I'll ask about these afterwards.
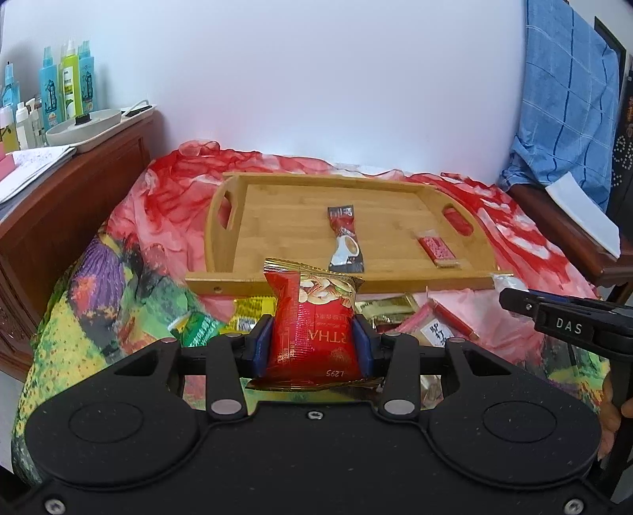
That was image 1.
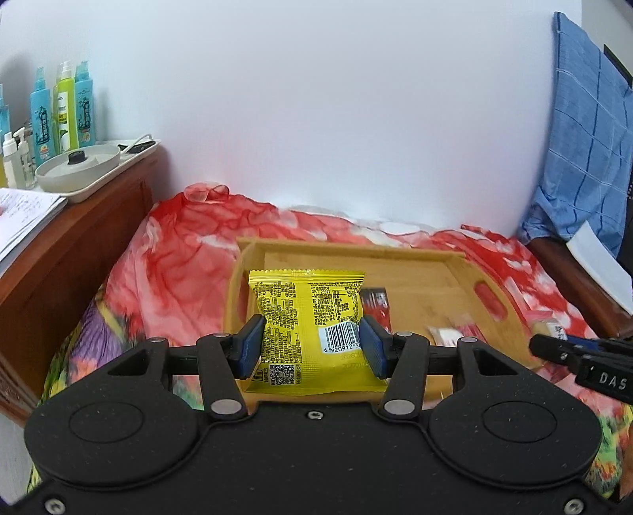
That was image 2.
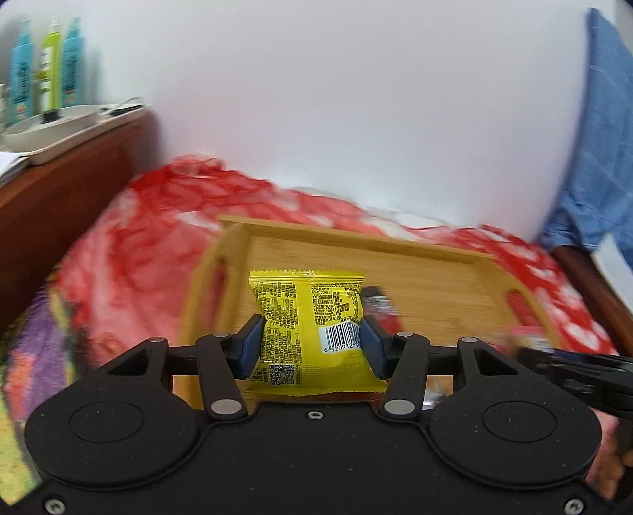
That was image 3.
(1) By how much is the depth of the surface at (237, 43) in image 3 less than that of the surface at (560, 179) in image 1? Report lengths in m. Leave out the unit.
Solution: 0.195
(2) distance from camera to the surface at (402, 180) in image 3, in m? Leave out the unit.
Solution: 0.578
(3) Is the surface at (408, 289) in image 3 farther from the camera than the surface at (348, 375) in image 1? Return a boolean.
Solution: true
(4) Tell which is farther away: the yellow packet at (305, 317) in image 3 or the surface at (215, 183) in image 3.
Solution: surface at (215, 183) in image 3
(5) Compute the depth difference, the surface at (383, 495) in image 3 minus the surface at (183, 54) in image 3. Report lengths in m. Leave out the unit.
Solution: -0.389
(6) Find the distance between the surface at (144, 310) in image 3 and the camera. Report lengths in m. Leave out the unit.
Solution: 0.221
